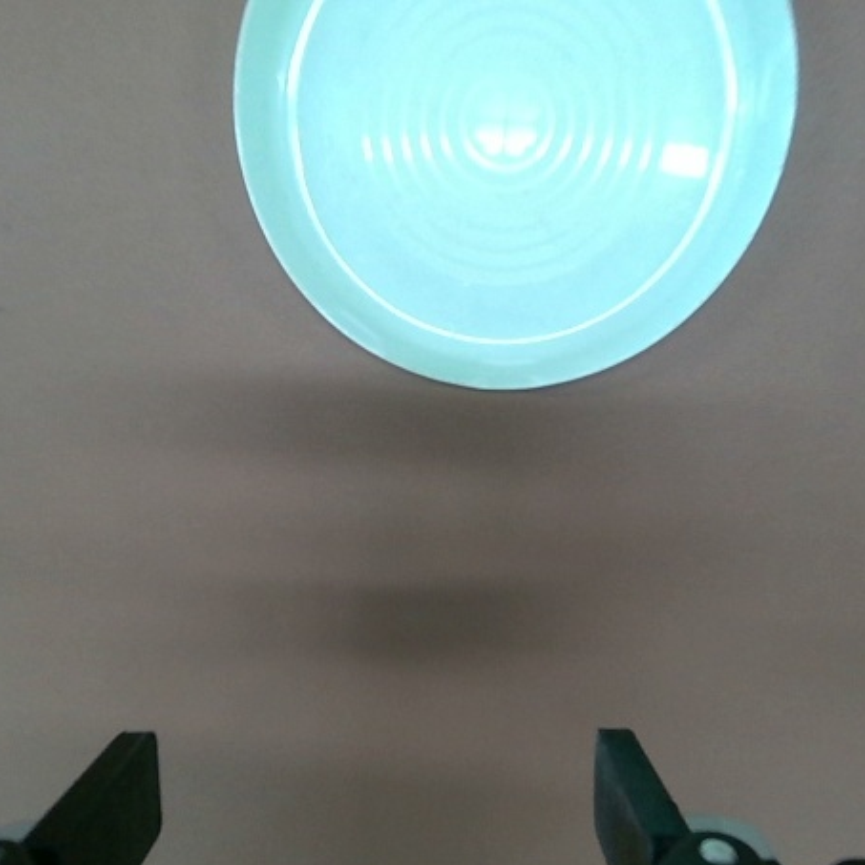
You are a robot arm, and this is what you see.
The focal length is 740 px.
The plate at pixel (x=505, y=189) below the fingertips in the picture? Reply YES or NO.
NO.
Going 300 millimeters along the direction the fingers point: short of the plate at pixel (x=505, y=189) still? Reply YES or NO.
NO
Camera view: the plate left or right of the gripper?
Right for the plate.
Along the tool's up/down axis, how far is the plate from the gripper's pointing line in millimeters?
I'd say 152 millimeters up.
